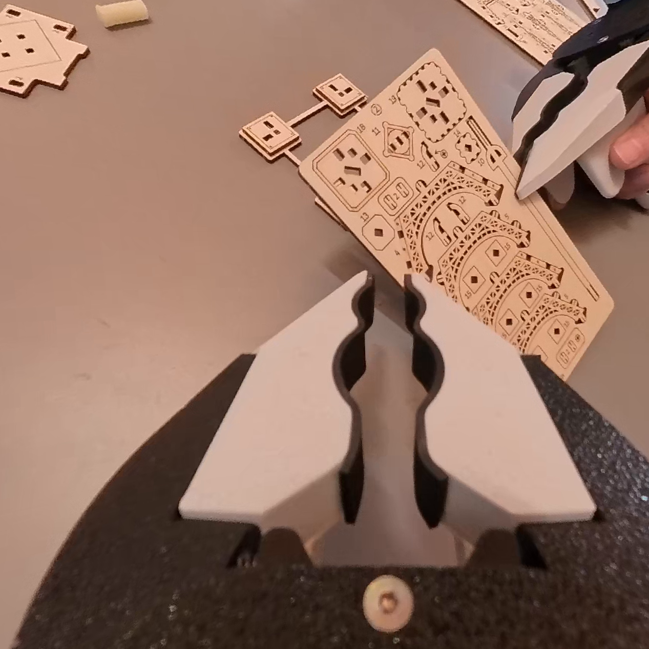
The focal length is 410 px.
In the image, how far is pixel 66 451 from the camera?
0.585ft

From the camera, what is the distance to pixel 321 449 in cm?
7.5

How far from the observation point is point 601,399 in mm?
205

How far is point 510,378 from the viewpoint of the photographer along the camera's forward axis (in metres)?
0.085

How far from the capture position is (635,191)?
0.760ft

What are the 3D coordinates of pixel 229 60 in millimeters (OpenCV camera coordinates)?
(-55, -163, 266)

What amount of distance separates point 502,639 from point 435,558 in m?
0.145

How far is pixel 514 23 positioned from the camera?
1.044ft

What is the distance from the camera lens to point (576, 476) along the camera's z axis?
64mm

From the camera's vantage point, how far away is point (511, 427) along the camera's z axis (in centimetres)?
7.4

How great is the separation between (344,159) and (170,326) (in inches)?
4.25

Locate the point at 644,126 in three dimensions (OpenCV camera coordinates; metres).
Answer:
(0.169, -0.105, 0.191)

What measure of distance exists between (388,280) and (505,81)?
20.5 cm

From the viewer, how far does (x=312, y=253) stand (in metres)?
0.222

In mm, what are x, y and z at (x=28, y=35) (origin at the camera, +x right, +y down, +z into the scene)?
(-154, -156, 250)

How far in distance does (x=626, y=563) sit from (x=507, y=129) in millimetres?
296
